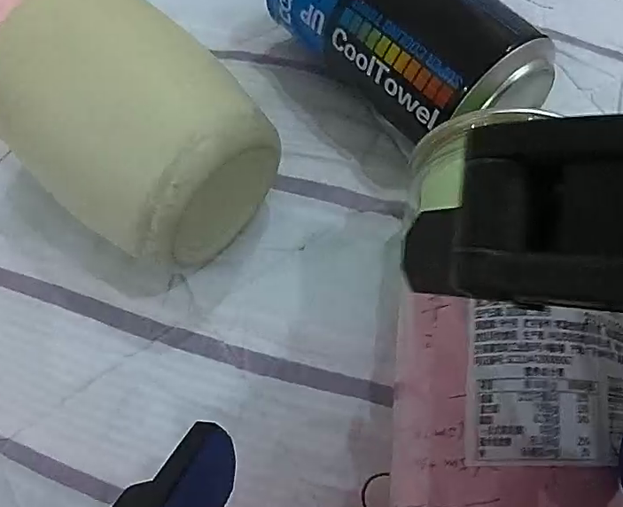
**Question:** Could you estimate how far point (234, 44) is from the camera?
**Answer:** I'd say 24.1cm.

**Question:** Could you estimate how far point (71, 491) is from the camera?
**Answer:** I'd say 15.9cm.

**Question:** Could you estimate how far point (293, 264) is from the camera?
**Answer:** I'd say 19.1cm.

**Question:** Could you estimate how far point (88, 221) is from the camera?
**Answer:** I'd say 16.7cm.

